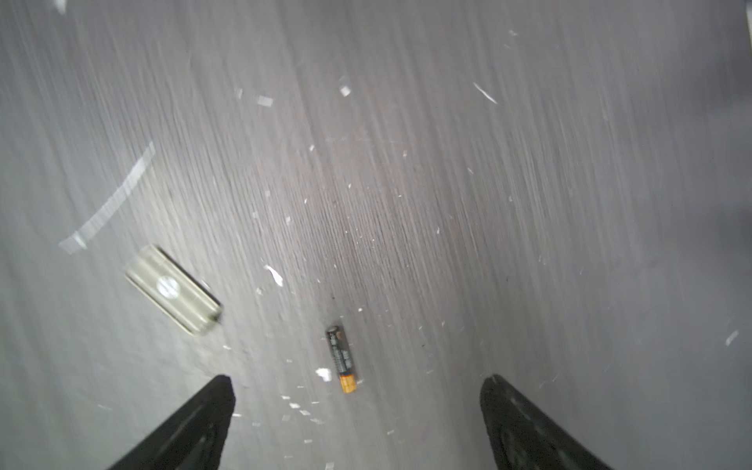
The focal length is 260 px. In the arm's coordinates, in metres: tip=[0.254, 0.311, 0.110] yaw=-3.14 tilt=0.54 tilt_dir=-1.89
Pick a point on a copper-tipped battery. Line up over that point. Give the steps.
Copper-tipped battery: pixel (340, 355)
Spot straight below the gripper: (331, 318)
Offset right in the picture ≈ 0.007 m
Offset up in the picture ≈ -0.025 m
Picture right, in the arm's axes = (cos(yaw), sin(yaw)) = (cos(-3.14), sin(-3.14)) = (-1.000, -0.002)
Picture up, in the arm's axes = (-sin(yaw), cos(yaw)) = (0.002, -1.000)
Move = offset right * picture right + offset up * picture up = 0.007 * (-1.000, -0.002) + (-0.025) * (0.002, -1.000) = (-0.007, 0.025) m
New position = tip + move = (0.254, 0.311) + (-0.007, 0.025) = (0.247, 0.336) m
Distance to move = sqrt((-0.007)^2 + 0.025^2) = 0.026 m
Lined up to begin with (within 0.02 m)? 0.026 >= 0.02, so no
